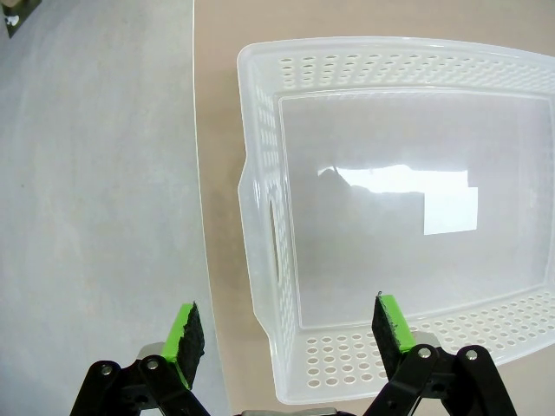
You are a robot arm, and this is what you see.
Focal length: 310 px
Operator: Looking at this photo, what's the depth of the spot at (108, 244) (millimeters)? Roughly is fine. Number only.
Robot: 1166
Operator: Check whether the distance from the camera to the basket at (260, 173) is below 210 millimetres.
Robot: yes
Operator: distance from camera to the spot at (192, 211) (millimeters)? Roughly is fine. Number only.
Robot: 1113
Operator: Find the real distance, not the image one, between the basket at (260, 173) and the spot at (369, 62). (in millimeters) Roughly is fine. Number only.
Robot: 88
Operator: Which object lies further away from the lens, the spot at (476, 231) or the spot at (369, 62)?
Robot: spot at (476, 231)
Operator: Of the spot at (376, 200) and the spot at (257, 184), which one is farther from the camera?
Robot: spot at (376, 200)
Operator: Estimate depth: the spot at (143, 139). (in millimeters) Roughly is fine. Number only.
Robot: 1074
